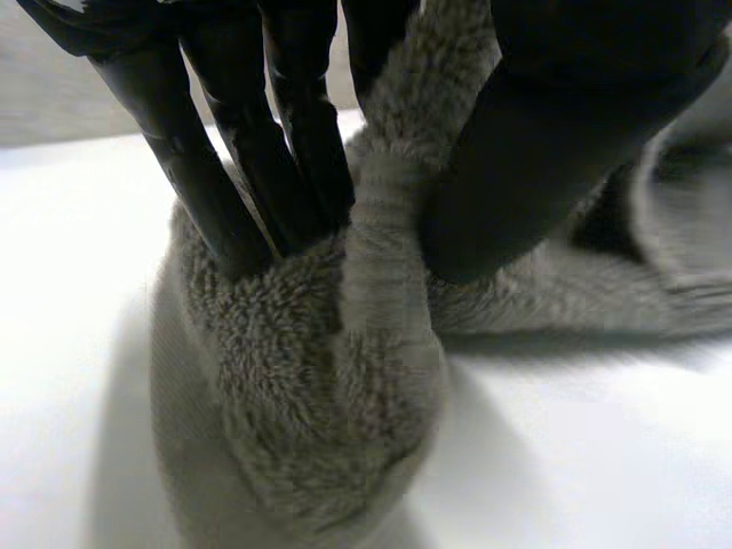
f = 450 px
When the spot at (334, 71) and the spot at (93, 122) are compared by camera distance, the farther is the spot at (334, 71).
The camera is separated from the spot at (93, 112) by 54.7 centimetres.
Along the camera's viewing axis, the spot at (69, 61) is 51.8 centimetres out.
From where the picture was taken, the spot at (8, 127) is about 52.0 centimetres away.
